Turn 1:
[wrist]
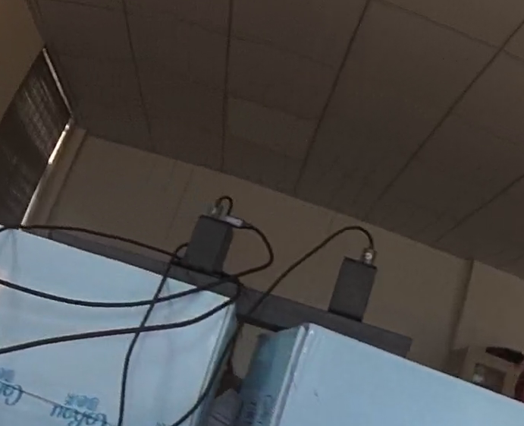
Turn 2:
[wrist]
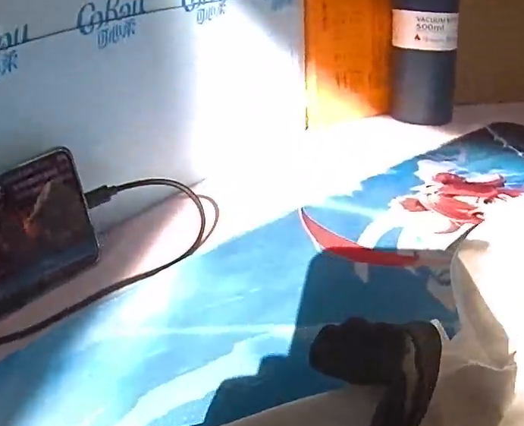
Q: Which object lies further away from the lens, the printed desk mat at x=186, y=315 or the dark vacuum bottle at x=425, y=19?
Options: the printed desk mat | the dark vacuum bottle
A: the dark vacuum bottle
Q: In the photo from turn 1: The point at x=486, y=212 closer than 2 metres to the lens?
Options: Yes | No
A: No
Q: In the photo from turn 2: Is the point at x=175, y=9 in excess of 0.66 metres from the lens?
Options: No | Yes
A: No
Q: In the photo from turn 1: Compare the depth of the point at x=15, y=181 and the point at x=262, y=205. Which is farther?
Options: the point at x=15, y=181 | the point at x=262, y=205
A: the point at x=262, y=205
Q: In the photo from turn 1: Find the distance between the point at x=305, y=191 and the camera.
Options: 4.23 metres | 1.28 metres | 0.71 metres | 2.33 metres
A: 4.23 metres
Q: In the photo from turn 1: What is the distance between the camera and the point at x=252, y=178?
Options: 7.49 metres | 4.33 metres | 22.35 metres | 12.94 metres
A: 4.33 metres
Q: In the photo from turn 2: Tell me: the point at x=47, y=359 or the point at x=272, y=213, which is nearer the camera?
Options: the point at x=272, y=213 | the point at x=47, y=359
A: the point at x=47, y=359
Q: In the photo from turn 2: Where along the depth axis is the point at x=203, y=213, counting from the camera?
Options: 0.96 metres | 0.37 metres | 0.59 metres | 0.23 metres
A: 0.37 metres
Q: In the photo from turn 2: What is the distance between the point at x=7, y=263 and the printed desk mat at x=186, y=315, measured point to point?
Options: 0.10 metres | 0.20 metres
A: 0.10 metres
